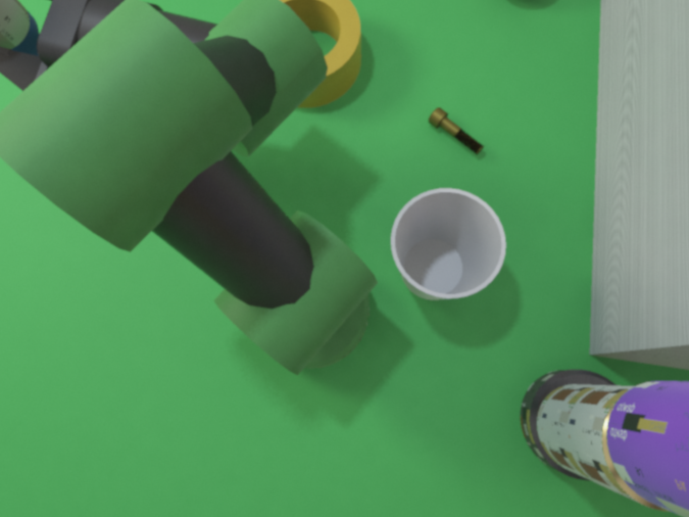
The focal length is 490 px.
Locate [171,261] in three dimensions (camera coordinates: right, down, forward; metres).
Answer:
(-0.168, 0.002, 0.481)

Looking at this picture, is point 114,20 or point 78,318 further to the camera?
point 78,318

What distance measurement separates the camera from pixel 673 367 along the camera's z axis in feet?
1.431

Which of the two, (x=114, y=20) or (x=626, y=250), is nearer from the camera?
(x=114, y=20)

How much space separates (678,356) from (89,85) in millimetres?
409

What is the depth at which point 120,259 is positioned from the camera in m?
0.484

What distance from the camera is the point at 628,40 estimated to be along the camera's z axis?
446 mm

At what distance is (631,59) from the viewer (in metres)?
0.435

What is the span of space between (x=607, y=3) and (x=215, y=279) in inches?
19.43

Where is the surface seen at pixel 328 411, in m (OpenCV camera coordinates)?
(-0.015, 0.135, 0.442)

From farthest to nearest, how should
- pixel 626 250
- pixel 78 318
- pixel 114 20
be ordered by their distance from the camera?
pixel 78 318 > pixel 626 250 > pixel 114 20

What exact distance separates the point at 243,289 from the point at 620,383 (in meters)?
0.344

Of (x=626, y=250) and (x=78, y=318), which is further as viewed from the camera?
(x=78, y=318)

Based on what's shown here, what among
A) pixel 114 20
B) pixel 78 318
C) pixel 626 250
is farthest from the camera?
pixel 78 318

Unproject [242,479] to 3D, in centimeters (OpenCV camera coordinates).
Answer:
(-8.9, 19.1, 43.2)

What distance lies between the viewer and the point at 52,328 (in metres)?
0.471

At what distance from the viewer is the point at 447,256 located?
46.5 centimetres

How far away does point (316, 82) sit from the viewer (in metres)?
0.368

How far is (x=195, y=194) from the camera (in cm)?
24.2

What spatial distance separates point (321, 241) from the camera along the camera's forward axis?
1.076 ft

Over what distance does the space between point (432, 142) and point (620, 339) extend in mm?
247

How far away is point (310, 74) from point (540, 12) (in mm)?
321

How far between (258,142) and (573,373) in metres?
0.311
